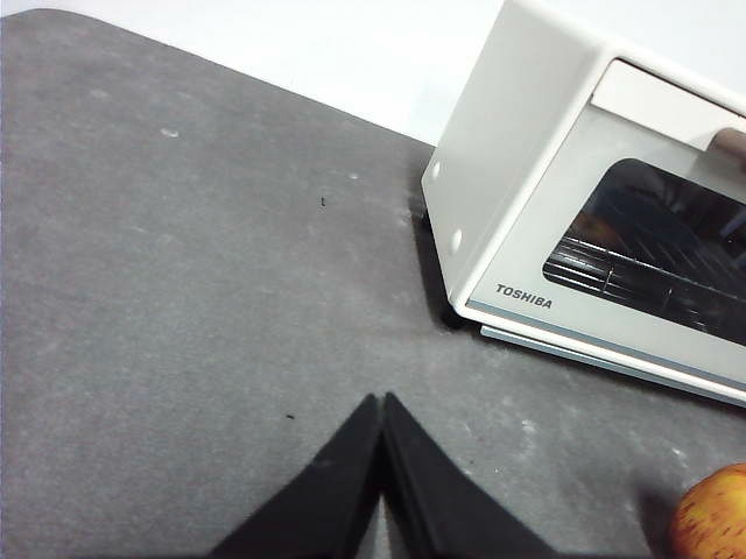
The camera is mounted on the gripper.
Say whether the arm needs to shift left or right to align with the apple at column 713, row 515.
right
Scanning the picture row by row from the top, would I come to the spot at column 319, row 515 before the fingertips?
no
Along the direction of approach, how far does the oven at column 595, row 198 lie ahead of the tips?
approx. 7.9 inches
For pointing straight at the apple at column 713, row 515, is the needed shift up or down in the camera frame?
down
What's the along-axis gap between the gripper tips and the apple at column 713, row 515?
approx. 3.8 inches
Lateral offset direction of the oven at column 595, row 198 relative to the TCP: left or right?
right
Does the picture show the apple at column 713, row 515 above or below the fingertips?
below
